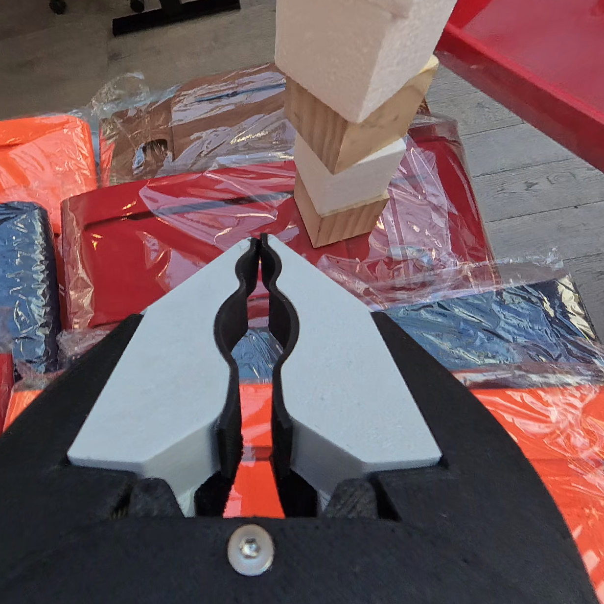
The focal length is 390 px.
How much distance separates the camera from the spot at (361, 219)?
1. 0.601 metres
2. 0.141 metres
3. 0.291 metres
3
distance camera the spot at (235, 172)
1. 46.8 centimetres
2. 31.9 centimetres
2
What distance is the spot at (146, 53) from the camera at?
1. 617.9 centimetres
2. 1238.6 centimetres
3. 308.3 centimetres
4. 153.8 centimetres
4
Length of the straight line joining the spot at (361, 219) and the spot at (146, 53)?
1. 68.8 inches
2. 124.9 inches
1
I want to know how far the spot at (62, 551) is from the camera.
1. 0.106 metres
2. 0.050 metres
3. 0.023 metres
2
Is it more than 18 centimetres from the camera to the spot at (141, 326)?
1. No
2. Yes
1
